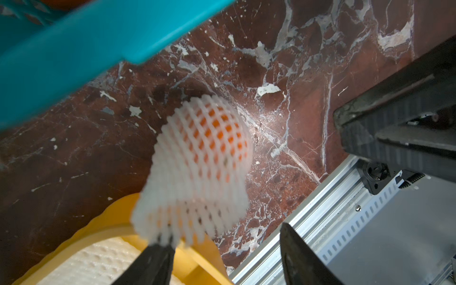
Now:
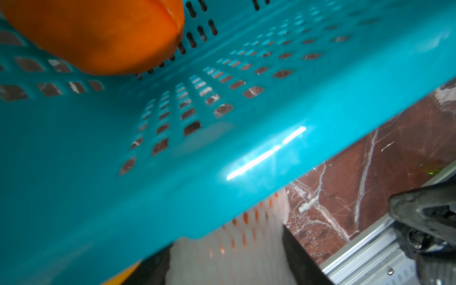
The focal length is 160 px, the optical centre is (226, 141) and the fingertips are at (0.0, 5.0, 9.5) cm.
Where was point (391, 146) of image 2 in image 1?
[346, 91]
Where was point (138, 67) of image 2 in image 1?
out of view
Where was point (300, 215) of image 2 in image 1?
[272, 161]
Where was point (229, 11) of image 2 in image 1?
out of view
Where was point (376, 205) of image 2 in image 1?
[339, 147]
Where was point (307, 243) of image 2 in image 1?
[282, 187]
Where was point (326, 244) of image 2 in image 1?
[300, 187]
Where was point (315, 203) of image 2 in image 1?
[285, 148]
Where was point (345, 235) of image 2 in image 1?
[316, 178]
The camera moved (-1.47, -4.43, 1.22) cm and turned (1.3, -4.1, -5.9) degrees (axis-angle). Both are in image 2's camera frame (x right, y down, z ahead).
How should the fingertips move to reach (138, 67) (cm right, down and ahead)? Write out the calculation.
Match in image 1: out of view, so can't triangulate
Depth by eye ≈ 7.6 cm
Right of the camera ≈ -4.2 cm
Down from the camera ≈ -3.3 cm
Offset = (right, down, depth) − fingertips = (-4.2, -3.3, 7.6) − (0.0, 5.0, 9.5) = (-4.2, -8.3, -1.9) cm
Is that point where the fingertips would close? no
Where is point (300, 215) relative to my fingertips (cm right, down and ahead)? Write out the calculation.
Match in image 1: (272, 161)
Lens distortion: small
With the camera's turn undone = (272, 161) rotated by (-1.3, 4.1, 5.9) degrees = (282, 171)
Parallax in y = 171 − 215 = -44 px
Pixels from centre = 171 − 141 = 30 px
Depth = (focal length × move down − pixels from centre × move ahead) ÷ parallax = (160 × (-4.43) − 30 × 1.22) ÷ (-44) = (-708.8 − 36.6) ÷ (-44) = -745.4 ÷ (-44) = 16.9 cm
Right of the camera ≈ 7.8 cm
Down from the camera ≈ 7.4 cm
Offset = (right, down, depth) − fingertips = (7.8, 7.4, 16.9) − (0.0, 5.0, 9.5) = (7.8, 2.4, 7.4) cm
Is that point where the fingertips would close? no
